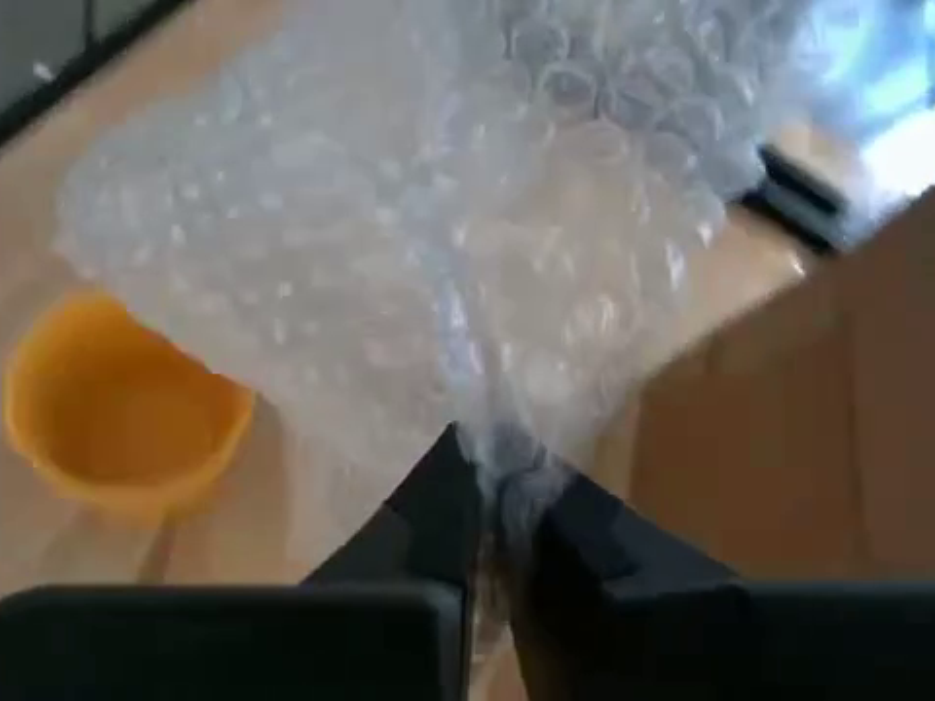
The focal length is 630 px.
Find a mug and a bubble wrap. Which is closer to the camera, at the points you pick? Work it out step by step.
Mug: at (127, 407), depth ~ 31.3 cm
Bubble wrap: at (489, 446), depth ~ 9.4 cm
Depths: 9.4 < 31.3
Closer to the camera: bubble wrap
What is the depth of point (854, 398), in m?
0.272
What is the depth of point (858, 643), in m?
0.036
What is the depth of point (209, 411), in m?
0.327
